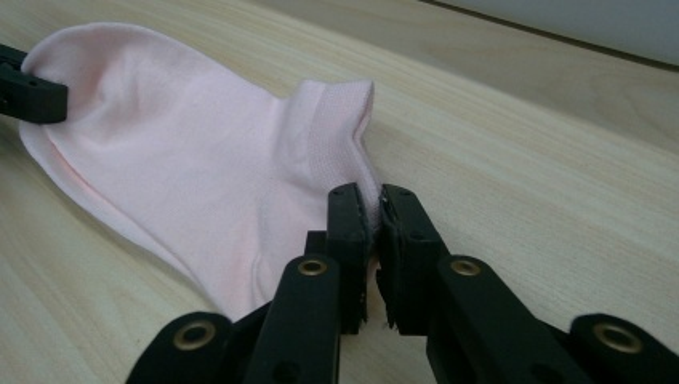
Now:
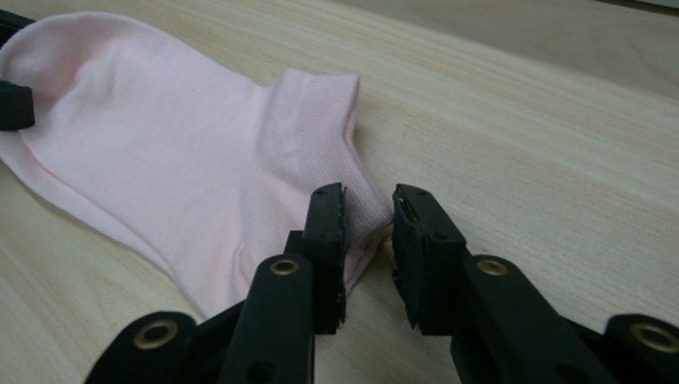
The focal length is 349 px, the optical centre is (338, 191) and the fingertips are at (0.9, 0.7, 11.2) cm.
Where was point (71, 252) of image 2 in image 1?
[96, 268]
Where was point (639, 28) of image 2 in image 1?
[634, 80]
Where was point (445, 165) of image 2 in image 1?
[453, 202]
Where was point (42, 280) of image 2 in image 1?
[68, 295]
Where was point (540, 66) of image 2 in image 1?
[543, 111]
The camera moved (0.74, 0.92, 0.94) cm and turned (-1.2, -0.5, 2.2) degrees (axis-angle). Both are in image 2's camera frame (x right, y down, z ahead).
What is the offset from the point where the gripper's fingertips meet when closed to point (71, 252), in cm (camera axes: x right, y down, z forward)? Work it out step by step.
Match in image 1: (96, 268)
Lens distortion: small
With the camera's turn undone = (96, 268) rotated by (1.2, 0.5, -2.2) degrees = (105, 269)
Shift in x = 105 - 71 = 34 px
Pixels from centre = 105 - 338 = -233 px
Depth = (focal length * move right - pixels from centre * move ahead) / shift = (349 * 0.74 - (-233) * 0.94) / 34 = (258.26 - (-219.02)) / 34 = 477.28 / 34 = 14.0 cm
Right of the camera ~ -10.9 cm
Down from the camera ~ 2.4 cm
From the fingertips = (right, down, depth) - fingertips = (-10.9, 2.4, 14.0) - (0.9, 0.7, 11.2) = (-11.8, 1.7, 2.8) cm
Would closing now pinch that exact spot? no
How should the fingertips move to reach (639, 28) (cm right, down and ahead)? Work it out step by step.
Match in image 1: (634, 80)
Lens distortion: small
With the camera's turn undone = (634, 80) rotated by (1.2, 0.5, -2.2) degrees = (637, 59)
Shift in y = 59 - 28 = 31 px
Pixels from centre = 59 - 191 = -132 px
Depth = (focal length * move down - pixels from centre * move ahead) / shift = (349 * 0.92 - (-132) * 0.94) / 31 = (321.08 - (-124.08)) / 31 = 445.16 / 31 = 14.4 cm
Right of the camera = (x - centre x) * depth / focal length = (639 - 338) * 14.4 / 349 = 12.4 cm
Down from the camera = (y - centre y) * depth / focal length = (28 - 191) * 14.4 / 349 = -6.7 cm
From the fingertips = (right, down, depth) - fingertips = (12.4, -6.7, 14.4) - (0.9, 0.7, 11.2) = (11.5, -7.4, 3.2) cm
Would closing now pinch that exact spot? no
